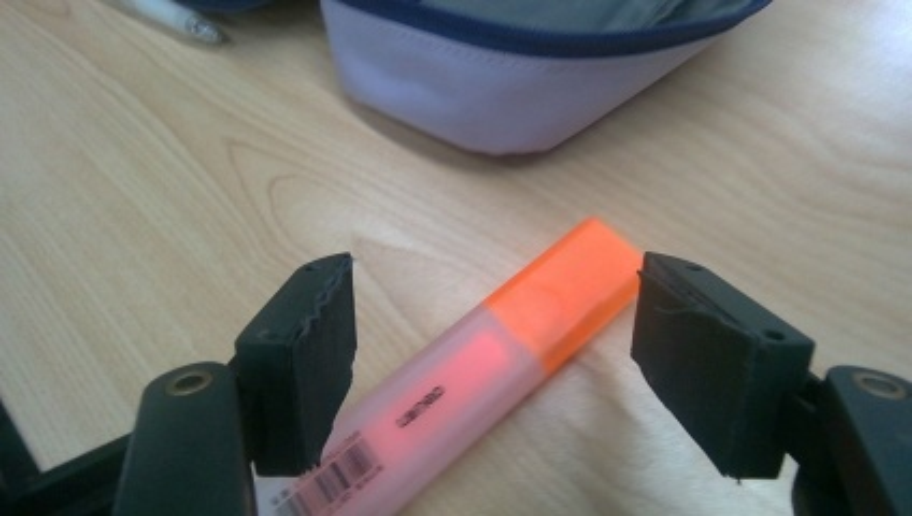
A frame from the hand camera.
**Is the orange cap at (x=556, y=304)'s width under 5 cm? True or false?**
True.

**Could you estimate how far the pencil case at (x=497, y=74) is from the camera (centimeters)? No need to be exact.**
13 cm.

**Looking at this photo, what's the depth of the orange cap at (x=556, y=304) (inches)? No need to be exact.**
4 in.

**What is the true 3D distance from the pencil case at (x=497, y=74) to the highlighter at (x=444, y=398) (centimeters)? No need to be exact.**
9 cm.

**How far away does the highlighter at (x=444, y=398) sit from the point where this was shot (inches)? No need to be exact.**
4 in.

